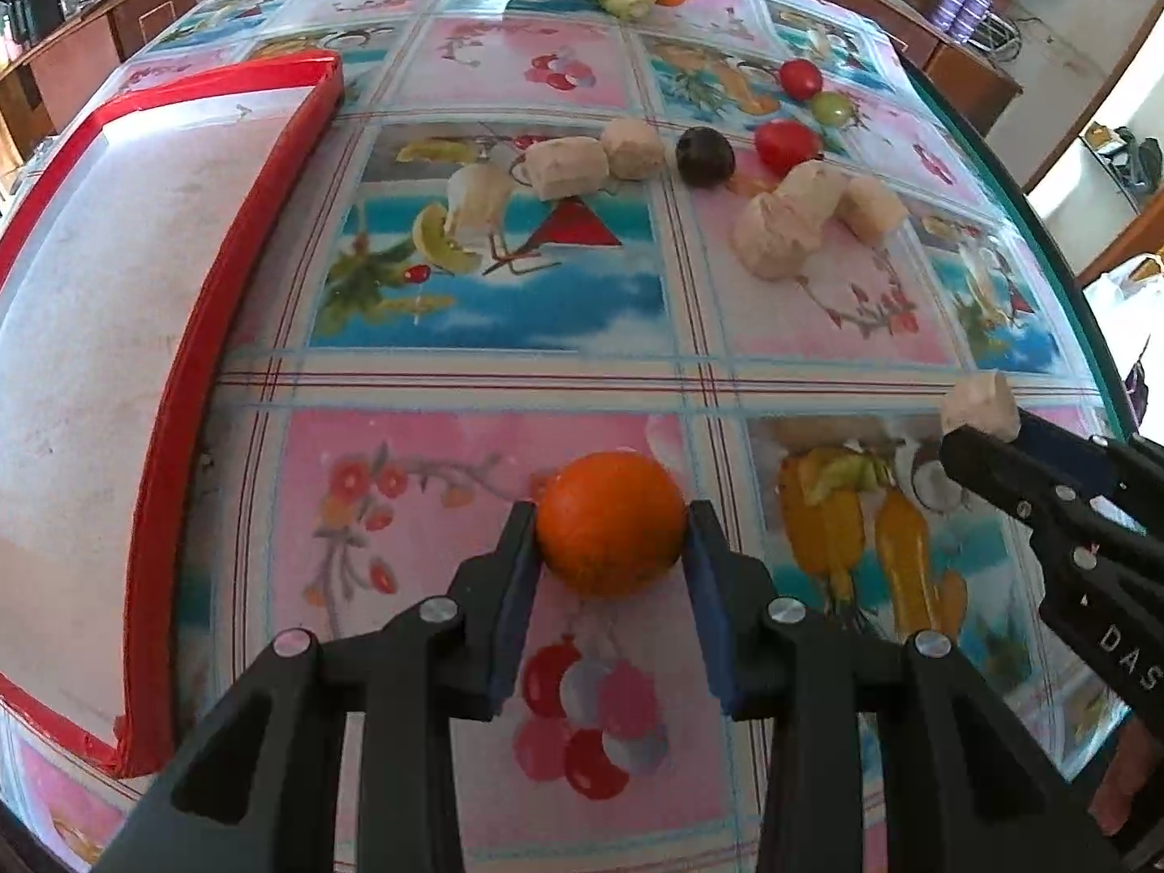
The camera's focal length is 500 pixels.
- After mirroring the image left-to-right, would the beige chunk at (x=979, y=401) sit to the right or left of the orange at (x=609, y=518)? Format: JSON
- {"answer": "left"}
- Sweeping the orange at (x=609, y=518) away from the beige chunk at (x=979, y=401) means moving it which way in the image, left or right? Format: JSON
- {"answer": "left"}
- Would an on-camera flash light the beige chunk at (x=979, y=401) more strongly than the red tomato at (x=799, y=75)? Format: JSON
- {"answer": "yes"}
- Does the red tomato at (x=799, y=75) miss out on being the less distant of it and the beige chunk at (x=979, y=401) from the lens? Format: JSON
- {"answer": "yes"}
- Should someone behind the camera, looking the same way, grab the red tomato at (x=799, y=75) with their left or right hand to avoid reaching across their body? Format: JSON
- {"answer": "right"}
